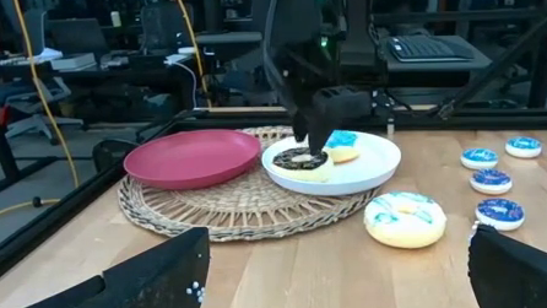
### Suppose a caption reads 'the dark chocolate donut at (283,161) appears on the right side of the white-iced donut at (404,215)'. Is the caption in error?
yes

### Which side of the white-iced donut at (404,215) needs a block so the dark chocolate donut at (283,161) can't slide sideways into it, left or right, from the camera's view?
left

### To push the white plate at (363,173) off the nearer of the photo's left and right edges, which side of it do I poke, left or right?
left

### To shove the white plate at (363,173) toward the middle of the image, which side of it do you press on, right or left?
right

